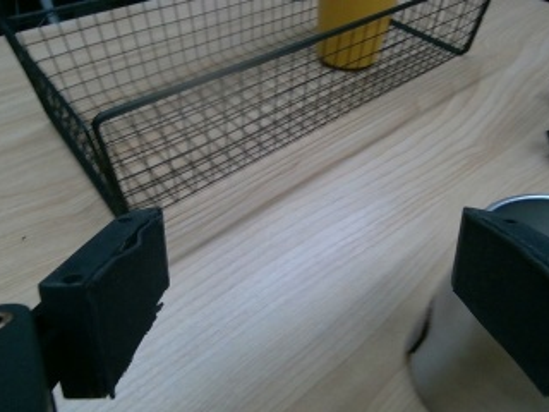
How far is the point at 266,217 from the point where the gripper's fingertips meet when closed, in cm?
12.3

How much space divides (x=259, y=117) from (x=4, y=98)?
21.8 cm

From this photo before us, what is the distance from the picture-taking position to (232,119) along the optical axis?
0.300 meters

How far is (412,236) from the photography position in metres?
0.229

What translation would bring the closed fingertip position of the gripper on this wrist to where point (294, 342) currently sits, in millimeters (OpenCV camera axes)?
(0, 60, 71)

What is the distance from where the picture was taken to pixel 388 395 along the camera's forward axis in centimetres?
16.9

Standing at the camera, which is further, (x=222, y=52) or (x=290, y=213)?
(x=222, y=52)

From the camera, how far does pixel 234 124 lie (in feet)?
0.971

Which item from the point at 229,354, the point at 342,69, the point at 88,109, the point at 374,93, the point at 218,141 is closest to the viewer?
the point at 229,354

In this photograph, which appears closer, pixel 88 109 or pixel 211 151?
pixel 211 151

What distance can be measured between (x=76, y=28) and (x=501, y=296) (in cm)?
46.9

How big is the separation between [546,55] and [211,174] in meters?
0.375

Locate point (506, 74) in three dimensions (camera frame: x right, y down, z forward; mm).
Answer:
(225, -127, 357)

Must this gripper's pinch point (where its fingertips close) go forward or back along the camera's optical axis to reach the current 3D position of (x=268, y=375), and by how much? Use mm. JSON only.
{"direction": "forward", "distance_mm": 61}

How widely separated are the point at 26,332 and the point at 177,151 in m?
0.226

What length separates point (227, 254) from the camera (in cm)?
21.6

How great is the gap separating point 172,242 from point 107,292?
0.156m

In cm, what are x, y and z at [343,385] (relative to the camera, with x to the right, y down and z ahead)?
(3.2, 8.3, 17.2)

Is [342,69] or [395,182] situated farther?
[342,69]

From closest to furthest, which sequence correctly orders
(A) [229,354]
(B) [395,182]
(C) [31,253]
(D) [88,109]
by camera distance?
(A) [229,354], (C) [31,253], (B) [395,182], (D) [88,109]

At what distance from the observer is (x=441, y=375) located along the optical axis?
145 mm

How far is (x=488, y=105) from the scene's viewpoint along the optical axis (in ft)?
1.056

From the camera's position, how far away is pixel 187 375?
173 millimetres

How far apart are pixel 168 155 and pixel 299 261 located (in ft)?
0.414

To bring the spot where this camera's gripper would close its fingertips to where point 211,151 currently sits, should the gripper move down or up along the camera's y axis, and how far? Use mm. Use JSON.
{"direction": "up", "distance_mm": 47}

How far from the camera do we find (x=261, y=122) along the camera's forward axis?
11.68 inches

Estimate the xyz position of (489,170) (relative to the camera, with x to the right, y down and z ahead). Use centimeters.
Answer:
(15.6, -2.5, 26.8)
